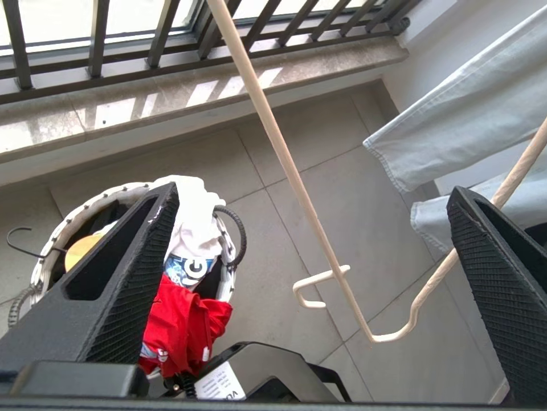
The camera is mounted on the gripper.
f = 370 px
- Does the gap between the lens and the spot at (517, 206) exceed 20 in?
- yes
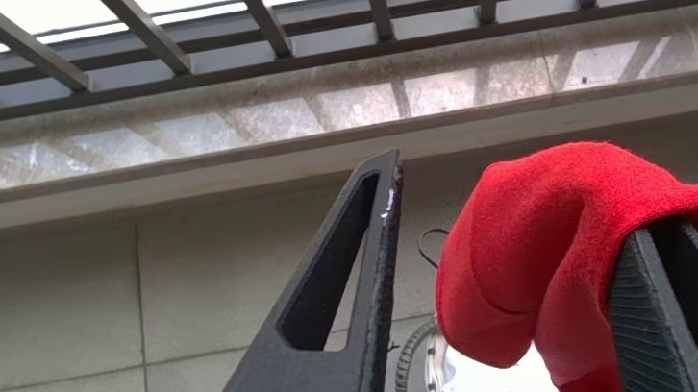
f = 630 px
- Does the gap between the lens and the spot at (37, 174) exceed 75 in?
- no
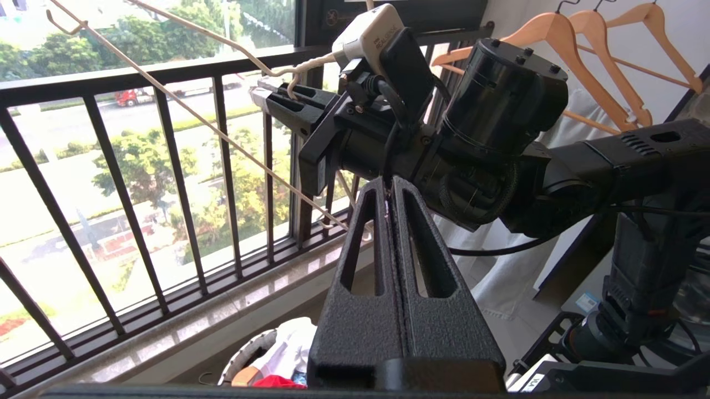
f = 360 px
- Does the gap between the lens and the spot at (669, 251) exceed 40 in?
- no
